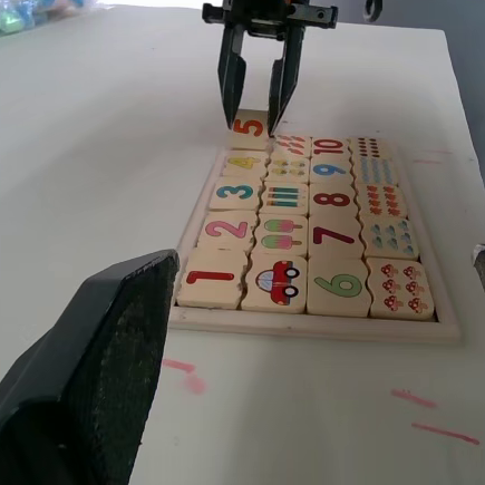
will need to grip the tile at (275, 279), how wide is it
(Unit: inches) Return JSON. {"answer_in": 1.1}
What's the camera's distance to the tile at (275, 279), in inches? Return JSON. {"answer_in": 7.9}
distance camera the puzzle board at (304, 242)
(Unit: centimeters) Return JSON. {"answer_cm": 22.5}
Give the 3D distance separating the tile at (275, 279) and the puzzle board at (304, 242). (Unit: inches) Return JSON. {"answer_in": 1.2}
